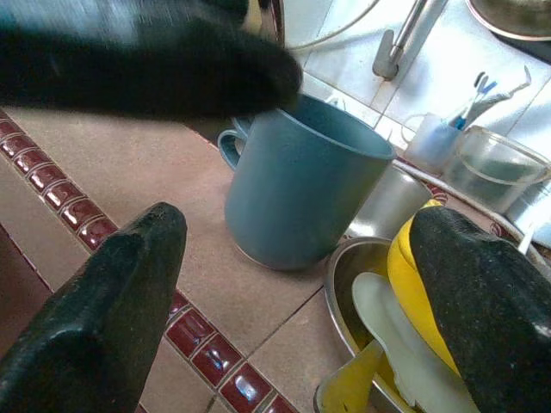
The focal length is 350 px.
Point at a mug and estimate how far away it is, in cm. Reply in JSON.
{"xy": [311, 163], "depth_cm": 18.1}
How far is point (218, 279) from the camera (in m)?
0.20
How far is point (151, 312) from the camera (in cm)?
7.3
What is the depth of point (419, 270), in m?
0.10
